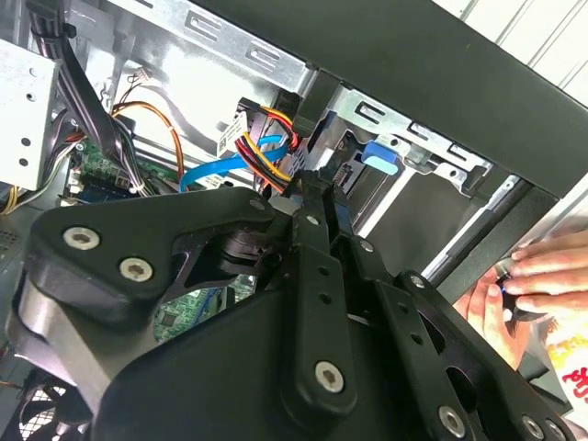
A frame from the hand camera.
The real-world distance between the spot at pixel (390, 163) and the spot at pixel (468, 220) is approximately 0.054 m.
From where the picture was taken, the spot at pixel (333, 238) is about 0.131 m away.
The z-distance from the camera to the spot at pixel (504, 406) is 0.080 m.
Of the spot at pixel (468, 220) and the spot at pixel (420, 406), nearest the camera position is the spot at pixel (420, 406).
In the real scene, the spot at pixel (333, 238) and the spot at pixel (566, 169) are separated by 0.114 m, point to point.
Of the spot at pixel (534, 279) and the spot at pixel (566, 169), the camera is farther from the spot at pixel (534, 279).
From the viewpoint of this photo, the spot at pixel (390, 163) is 0.164 m away.
